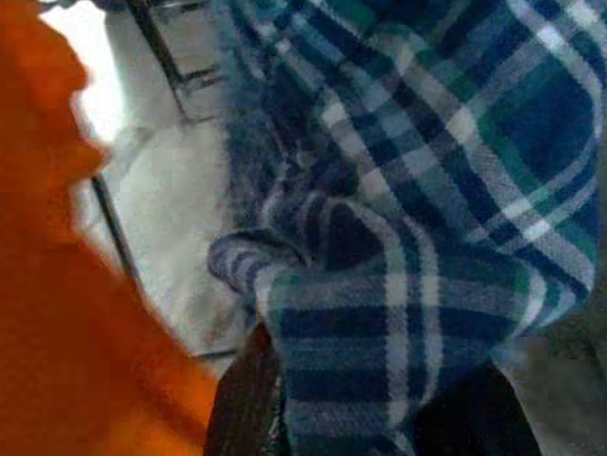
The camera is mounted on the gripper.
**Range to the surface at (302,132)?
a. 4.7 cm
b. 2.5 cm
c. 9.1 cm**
c. 9.1 cm

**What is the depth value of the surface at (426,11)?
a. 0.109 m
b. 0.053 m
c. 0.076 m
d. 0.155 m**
c. 0.076 m

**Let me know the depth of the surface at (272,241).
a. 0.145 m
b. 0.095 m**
b. 0.095 m

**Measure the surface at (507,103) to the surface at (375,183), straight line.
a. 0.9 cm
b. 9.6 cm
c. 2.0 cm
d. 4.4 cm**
c. 2.0 cm

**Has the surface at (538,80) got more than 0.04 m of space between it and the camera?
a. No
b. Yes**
b. Yes

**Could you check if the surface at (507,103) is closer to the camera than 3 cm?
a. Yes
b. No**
b. No

